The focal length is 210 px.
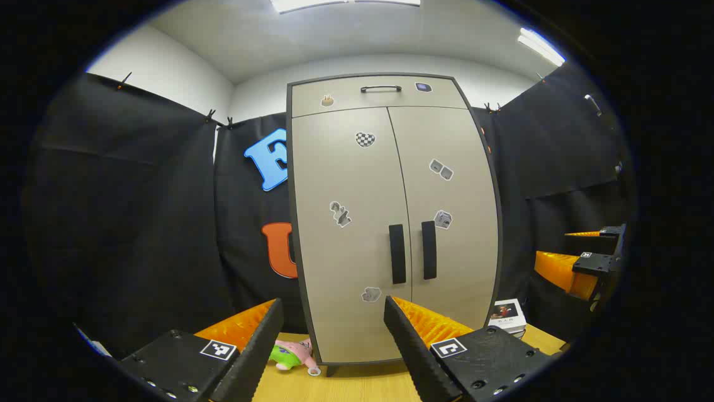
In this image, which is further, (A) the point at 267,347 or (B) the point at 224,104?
(B) the point at 224,104

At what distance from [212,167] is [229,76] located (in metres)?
1.41

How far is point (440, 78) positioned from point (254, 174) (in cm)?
95.4

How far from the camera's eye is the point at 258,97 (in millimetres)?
1432

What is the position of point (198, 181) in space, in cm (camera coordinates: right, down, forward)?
(-72.7, -12.2, 71.9)

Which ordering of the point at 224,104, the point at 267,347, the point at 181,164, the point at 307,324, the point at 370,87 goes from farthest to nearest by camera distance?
the point at 224,104 > the point at 181,164 > the point at 370,87 > the point at 307,324 > the point at 267,347

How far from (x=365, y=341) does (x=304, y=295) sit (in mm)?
220

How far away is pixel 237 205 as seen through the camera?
0.87 m

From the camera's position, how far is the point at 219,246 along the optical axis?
2.673 ft

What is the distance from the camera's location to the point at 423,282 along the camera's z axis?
1.374 feet

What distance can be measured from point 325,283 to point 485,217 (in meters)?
0.43

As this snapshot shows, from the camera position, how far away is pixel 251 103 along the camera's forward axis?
4.666ft

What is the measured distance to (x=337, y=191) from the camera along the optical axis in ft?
1.44

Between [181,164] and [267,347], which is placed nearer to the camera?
[267,347]

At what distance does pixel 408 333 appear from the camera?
0.09 meters

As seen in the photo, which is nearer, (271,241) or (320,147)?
(320,147)

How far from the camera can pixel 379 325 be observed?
406 mm

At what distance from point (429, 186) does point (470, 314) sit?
0.41m

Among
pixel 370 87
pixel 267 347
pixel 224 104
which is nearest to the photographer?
pixel 267 347

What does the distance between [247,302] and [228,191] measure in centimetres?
67.4

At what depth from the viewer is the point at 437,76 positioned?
1.600ft

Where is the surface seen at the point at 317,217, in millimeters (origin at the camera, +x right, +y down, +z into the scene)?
(-85, 39, 431)

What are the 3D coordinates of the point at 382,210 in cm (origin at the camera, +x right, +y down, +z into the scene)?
(5.5, 2.4, 43.5)
